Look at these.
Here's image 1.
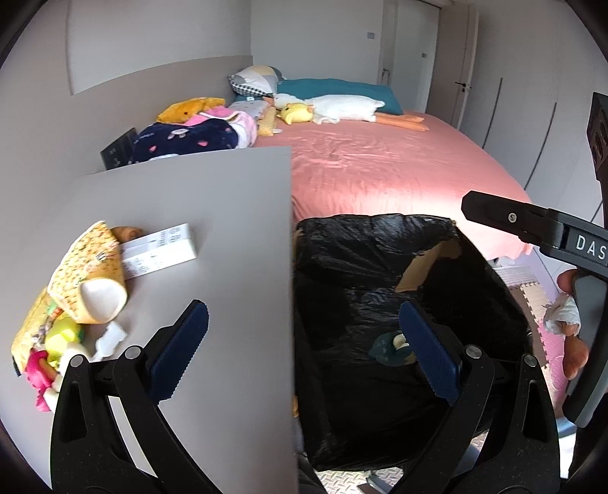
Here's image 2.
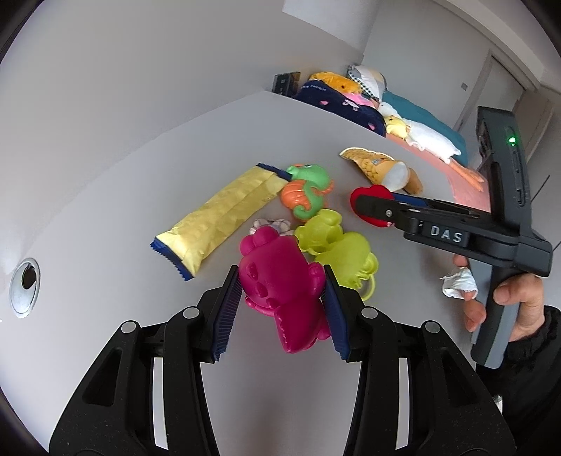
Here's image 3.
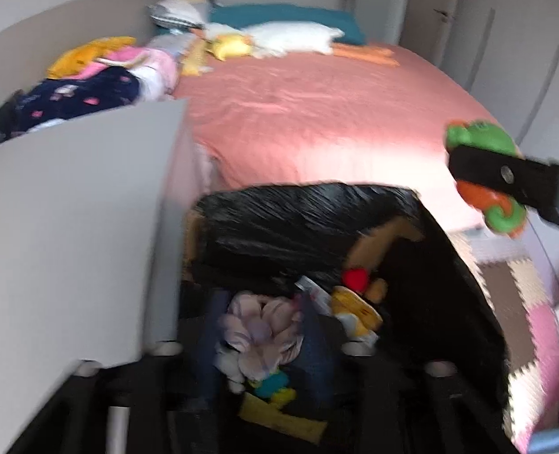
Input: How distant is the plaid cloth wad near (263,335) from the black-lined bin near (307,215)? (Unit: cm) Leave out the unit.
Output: 27.1
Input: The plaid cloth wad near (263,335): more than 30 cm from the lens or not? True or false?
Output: False.
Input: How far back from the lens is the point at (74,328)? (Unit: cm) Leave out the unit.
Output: 13.9
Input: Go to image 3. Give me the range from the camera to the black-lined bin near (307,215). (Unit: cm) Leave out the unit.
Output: 37.0
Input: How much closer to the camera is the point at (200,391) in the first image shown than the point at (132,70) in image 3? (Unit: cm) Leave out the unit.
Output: 46.2
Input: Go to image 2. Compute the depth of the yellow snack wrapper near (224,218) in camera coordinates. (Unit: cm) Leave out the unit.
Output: 16.7
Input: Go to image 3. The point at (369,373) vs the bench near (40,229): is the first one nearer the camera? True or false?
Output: True.
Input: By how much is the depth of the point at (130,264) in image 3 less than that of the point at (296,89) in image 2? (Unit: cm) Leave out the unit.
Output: 43.7
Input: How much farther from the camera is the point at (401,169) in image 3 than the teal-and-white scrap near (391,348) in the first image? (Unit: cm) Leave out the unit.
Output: 42.0
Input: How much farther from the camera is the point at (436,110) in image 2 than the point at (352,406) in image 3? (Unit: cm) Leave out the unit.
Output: 198.1
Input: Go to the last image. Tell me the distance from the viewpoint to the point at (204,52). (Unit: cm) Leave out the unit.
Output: 118.2
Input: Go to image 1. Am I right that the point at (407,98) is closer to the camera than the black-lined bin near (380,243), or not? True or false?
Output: False.
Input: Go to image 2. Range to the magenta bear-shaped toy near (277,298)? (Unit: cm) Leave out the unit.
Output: 9.4
